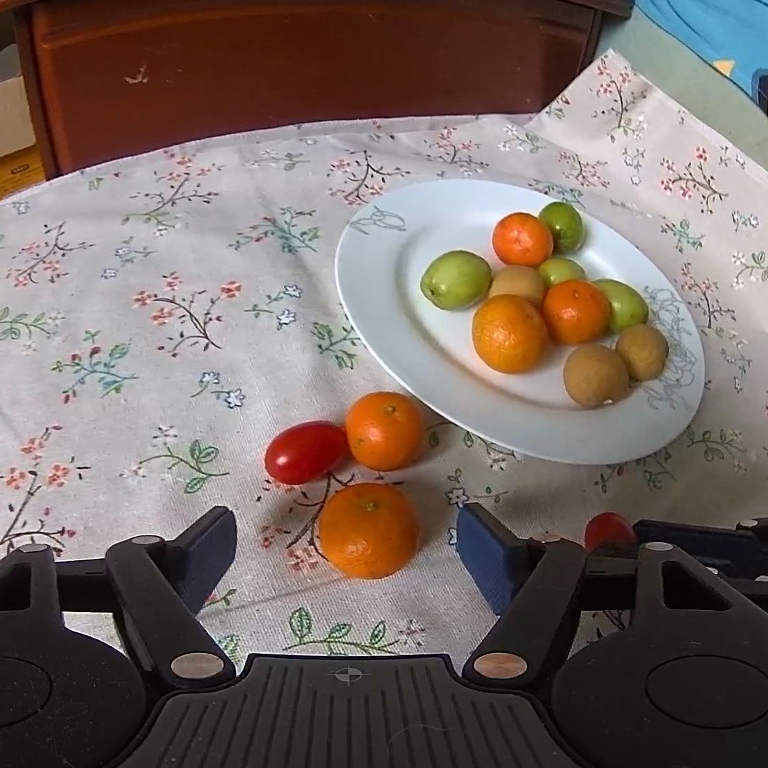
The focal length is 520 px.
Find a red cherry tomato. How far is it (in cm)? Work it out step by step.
Location: (306, 453)
Opposite edges: (264, 464), (347, 441)
Span in the image = sqrt((347 - 264)**2 + (464 - 441)**2) = 86 px
Actual span ~ 3.1 cm
Depth = focal length * actual span / span in the image = 520 * 3.1 / 86 = 18.7 cm
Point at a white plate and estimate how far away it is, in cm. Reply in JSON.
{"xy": [384, 273], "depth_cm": 24.9}
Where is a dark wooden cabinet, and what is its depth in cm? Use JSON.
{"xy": [308, 44], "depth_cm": 28.8}
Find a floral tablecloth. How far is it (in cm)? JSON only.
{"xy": [73, 328], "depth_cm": 22.5}
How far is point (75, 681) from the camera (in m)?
0.05
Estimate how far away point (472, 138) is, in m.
0.38
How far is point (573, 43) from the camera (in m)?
0.34
